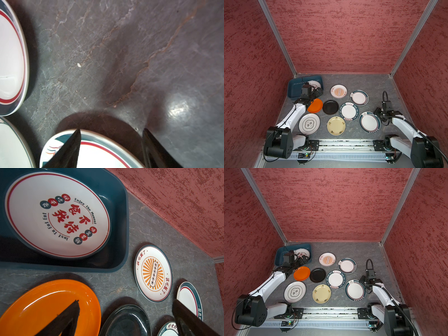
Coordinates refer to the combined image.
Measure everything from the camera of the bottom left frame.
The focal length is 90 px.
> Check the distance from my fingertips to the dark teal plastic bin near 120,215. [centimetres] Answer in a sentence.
Measured from the fingertips, the dark teal plastic bin near 120,215 is 22.8 centimetres away.
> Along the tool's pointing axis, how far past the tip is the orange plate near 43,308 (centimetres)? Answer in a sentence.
In the pointing direction, the distance still to close between the jaws and the orange plate near 43,308 is 4.5 centimetres.
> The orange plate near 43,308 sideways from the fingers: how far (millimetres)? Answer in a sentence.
To line the gripper up with the orange plate near 43,308, it needs to move 141 millimetres left.
